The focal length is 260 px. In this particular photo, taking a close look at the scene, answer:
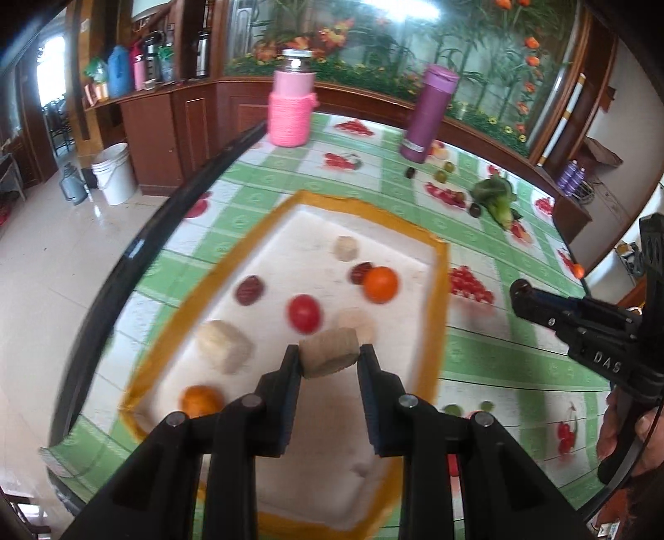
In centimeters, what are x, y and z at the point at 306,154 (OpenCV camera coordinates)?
(-3.7, -23.1, 40.4)

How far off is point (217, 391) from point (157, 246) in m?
0.177

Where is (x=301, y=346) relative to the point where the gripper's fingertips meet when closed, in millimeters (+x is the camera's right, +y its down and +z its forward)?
(-12, -8, -18)

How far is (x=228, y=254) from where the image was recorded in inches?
8.10

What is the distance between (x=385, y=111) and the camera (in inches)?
38.67

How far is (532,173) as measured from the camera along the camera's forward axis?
3.295 feet

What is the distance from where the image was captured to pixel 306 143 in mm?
433

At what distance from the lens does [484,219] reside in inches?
15.58

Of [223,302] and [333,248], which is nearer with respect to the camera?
[223,302]

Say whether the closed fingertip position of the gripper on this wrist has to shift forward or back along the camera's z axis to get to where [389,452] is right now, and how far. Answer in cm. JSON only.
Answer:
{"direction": "back", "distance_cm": 6.9}

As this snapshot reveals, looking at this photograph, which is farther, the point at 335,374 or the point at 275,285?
the point at 275,285

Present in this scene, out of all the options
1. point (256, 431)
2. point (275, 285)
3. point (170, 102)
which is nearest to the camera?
point (256, 431)

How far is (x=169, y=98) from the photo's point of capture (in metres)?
0.817

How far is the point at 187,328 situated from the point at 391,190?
1.131ft

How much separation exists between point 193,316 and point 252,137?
0.379 metres

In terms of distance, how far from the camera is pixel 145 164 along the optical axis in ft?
3.749

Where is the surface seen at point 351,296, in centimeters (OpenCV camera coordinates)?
(2.3, 1.0, 24.7)

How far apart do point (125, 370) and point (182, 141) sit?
1408 mm

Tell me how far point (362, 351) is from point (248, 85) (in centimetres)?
136.5

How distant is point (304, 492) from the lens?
13.8 centimetres

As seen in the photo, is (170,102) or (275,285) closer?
(275,285)

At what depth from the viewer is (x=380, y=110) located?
98.0 centimetres

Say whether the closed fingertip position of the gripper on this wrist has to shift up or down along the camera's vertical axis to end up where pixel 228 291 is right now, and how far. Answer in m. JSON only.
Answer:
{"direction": "up", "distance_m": 0.030}

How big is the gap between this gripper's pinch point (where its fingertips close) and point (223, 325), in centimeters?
9.2

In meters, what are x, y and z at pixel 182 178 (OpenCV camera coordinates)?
(-0.863, -0.637, 1.239)

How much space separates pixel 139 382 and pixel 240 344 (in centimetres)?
8.6

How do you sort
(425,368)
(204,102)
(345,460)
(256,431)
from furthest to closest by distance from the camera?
1. (204,102)
2. (425,368)
3. (345,460)
4. (256,431)
